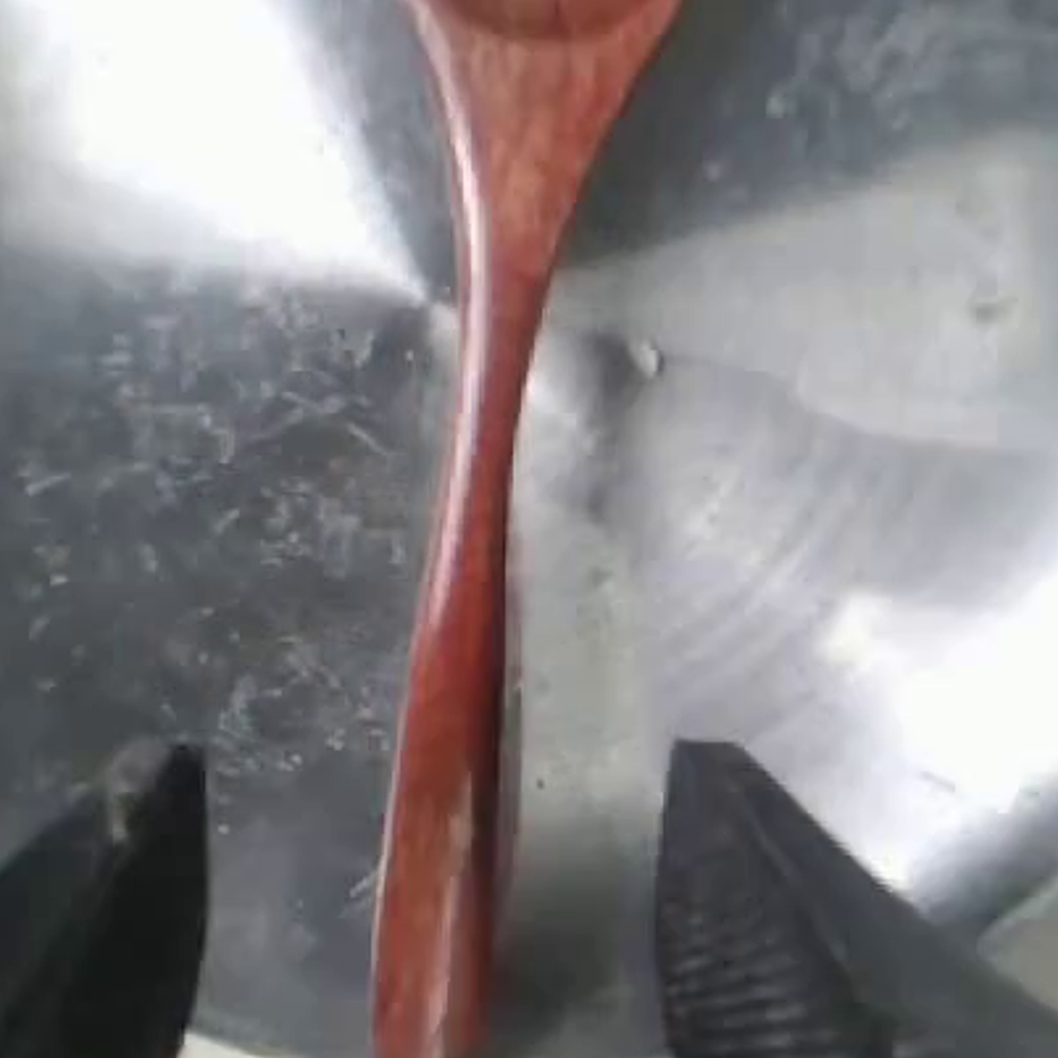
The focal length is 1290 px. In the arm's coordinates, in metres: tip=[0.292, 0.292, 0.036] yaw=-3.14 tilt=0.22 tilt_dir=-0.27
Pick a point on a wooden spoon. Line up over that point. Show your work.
Wooden spoon: at (540, 6)
Spot straight below the gripper: (465, 762)
Gap right in the image ≈ 0.003 m
Gap up in the image ≈ 0.073 m
Image right, in the arm's axes = (cos(yaw), sin(yaw)) = (cos(-3.14), sin(-3.14)) = (-1.000, -0.002)
Image up, in the arm's axes = (-sin(yaw), cos(yaw)) = (0.002, -1.000)
Move = gap right × image right + gap up × image up = 0.003 × (-1.000, -0.002) + 0.073 × (0.002, -1.000) = (-0.003, -0.073) m
Goal = tip + move = (0.292, 0.292) + (-0.003, -0.073) = (0.289, 0.219) m
Length of the move = √((-0.003)² + (-0.073)²) = 0.073 m
Lined up before the move (within 0.02 m)? 0.073 ≥ 0.02, so no
